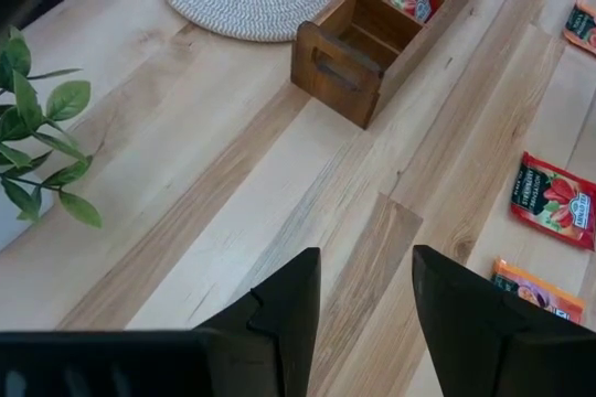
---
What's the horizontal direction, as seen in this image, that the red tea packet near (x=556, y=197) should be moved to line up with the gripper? left
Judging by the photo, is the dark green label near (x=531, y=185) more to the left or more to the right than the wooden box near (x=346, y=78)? right
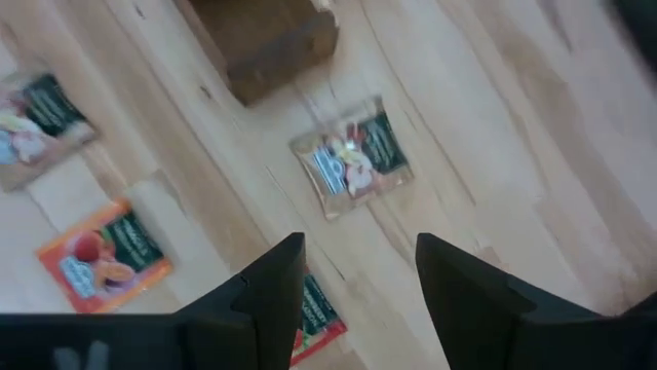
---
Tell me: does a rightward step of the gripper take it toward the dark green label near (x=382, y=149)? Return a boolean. True
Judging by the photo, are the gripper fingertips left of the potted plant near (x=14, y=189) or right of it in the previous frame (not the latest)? right
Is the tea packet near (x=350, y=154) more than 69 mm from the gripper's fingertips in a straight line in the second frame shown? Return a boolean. True
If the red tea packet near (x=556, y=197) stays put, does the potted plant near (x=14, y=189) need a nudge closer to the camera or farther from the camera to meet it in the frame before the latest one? farther
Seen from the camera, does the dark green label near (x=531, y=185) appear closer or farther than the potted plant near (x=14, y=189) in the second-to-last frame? farther
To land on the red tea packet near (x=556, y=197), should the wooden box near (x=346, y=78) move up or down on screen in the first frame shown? down
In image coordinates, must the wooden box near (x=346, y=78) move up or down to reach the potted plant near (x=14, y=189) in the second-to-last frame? down
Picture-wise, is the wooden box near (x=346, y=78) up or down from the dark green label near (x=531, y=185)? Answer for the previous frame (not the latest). up
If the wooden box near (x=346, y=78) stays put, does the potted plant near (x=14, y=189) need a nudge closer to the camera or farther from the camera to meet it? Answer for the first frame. farther
